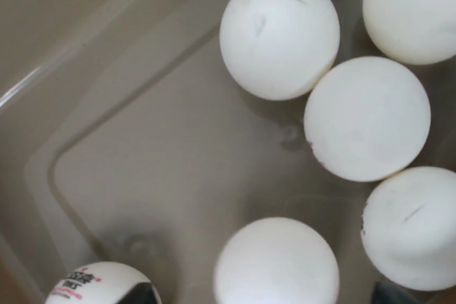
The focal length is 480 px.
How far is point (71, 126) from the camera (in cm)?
19.3
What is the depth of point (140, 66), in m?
0.191
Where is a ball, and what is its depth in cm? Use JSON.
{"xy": [279, 35], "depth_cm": 15.2}
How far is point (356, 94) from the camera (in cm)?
14.6
